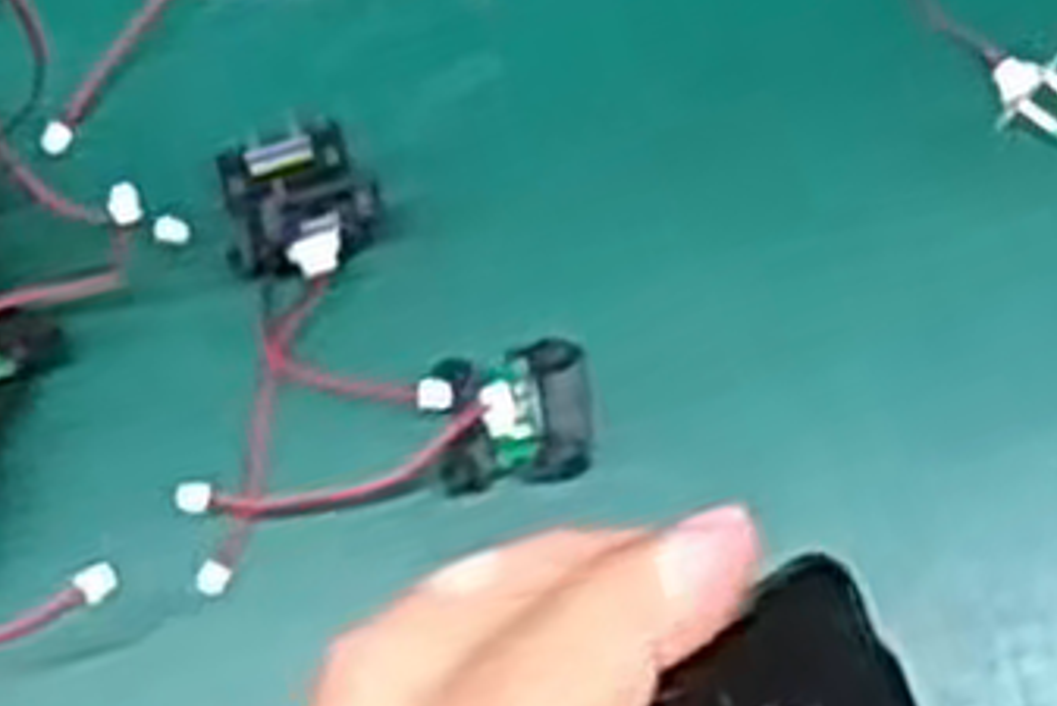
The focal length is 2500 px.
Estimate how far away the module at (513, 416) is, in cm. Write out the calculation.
Endpoints: (419, 392), (587, 364)
True span ≈ 2.7 cm
Apparent span = √((587 − 419)² + (392 − 364)²) = 170 px
Depth = focal length × true span / apparent span = 2500 × 2.7 / 170 = 39.7 cm
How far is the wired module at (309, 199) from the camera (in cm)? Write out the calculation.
Endpoints: (226, 213), (377, 185)
True span ≈ 2.5 cm
Apparent span = √((377 − 226)² + (213 − 185)²) = 154 px
Depth = focal length × true span / apparent span = 2500 × 2.5 / 154 = 40.6 cm
